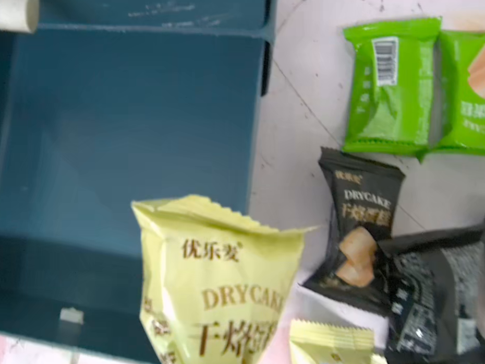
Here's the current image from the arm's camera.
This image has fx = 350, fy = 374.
Q: Compute the real length of the packet at pixel (394, 45). (in cm)
A: Maybe 7.5cm.
